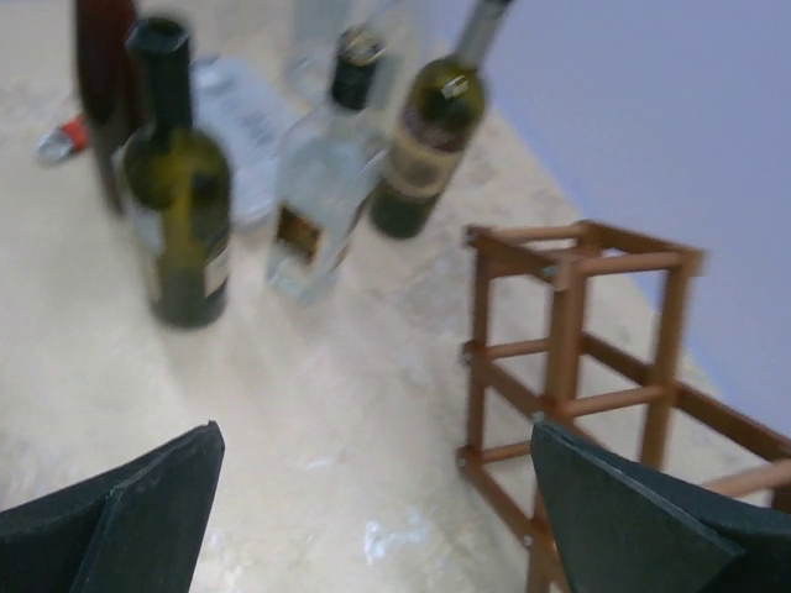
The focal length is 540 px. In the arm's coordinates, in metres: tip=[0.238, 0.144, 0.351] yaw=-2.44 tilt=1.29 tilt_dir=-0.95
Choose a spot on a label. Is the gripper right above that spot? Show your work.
Label: pixel (424, 155)
Going straight down, the gripper lands at: (270, 561)
Offset right in the picture ≈ 0.098 m
Offset up in the picture ≈ 0.336 m
Picture right, in the arm's axes = (cos(yaw), sin(yaw)) = (cos(-2.44), sin(-2.44)) = (-0.764, -0.645)
Picture up, in the arm's axes = (-sin(yaw), cos(yaw)) = (0.645, -0.764)
Move = offset right * picture right + offset up * picture up = 0.098 * (-0.764, -0.645) + 0.336 * (0.645, -0.764) = (0.142, -0.320) m
Goal = tip + move = (0.238, 0.144) + (0.142, -0.320) = (0.380, -0.176) m
Length of the move = sqrt(0.142^2 + (-0.320)^2) = 0.350 m
Lined up (within 0.02 m)? 0.350 >= 0.02, so no
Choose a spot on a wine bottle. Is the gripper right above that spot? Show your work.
Wine bottle: pixel (108, 71)
Going straight down, the gripper lands at: (270, 561)
Offset right in the picture ≈ -0.168 m
Offset up in the picture ≈ 0.313 m
Picture right, in the arm's axes = (cos(yaw), sin(yaw)) = (cos(-2.44), sin(-2.44)) = (-0.764, -0.645)
Picture up, in the arm's axes = (-sin(yaw), cos(yaw)) = (0.645, -0.764)
Move = offset right * picture right + offset up * picture up = -0.168 * (-0.764, -0.645) + 0.313 * (0.645, -0.764) = (0.330, -0.131) m
Goal = tip + move = (0.238, 0.144) + (0.330, -0.131) = (0.568, 0.013) m
Length of the move = sqrt(0.330^2 + (-0.131)^2) = 0.355 m
Lined up (within 0.02 m)? 0.355 >= 0.02, so no
